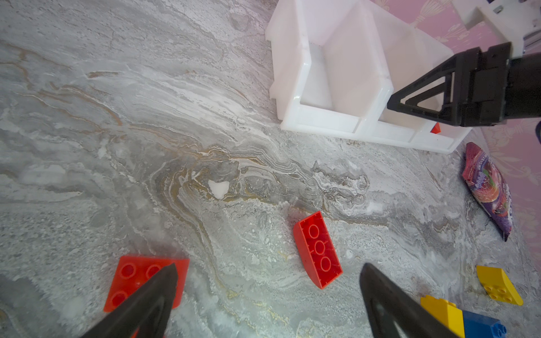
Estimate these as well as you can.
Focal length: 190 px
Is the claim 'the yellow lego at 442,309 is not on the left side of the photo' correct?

Yes.

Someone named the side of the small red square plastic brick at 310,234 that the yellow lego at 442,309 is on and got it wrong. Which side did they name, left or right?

Left.

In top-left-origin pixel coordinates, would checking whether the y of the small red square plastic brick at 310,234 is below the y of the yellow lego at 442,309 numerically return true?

Yes.

